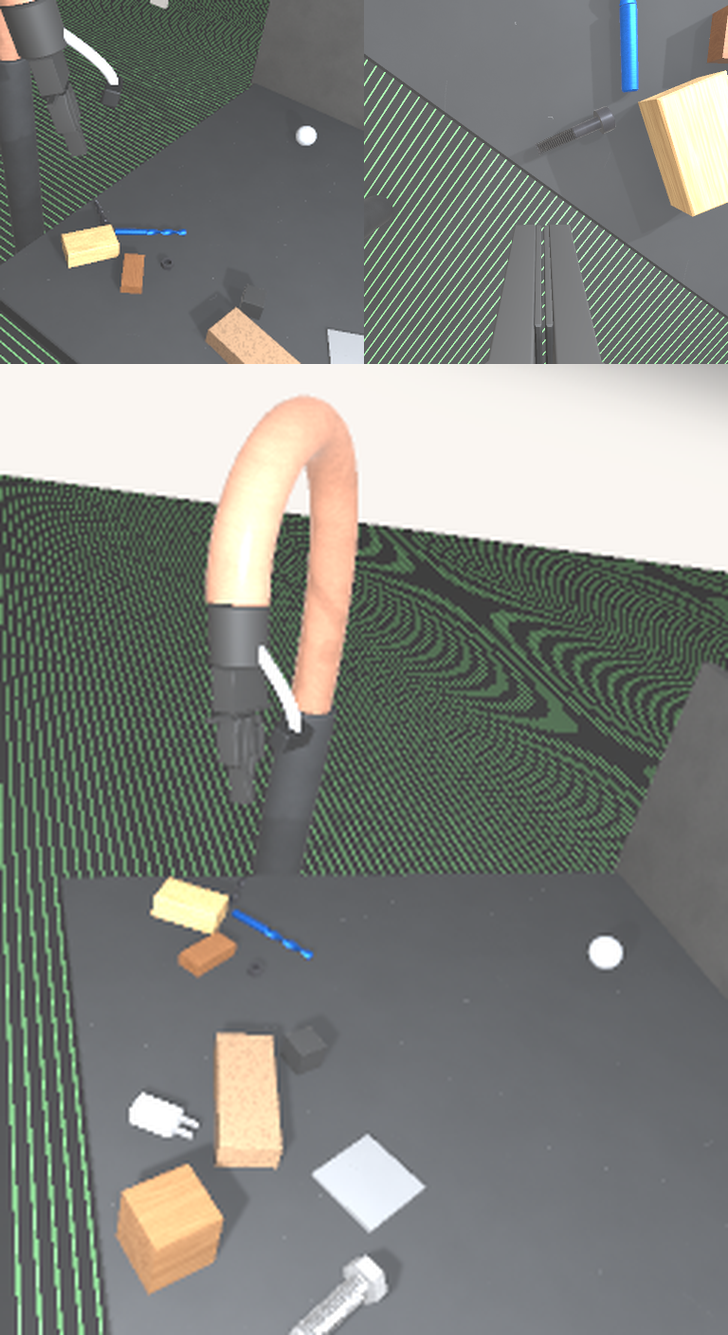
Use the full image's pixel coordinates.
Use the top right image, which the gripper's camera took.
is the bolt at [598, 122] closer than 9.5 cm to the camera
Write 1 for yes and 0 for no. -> 0
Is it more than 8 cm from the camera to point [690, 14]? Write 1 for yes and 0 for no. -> 1
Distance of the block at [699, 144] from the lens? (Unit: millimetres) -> 173 mm
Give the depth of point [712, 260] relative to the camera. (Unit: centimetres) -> 22.0 cm
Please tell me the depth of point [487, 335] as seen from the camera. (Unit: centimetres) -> 102.3 cm
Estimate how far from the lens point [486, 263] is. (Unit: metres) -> 0.974 m
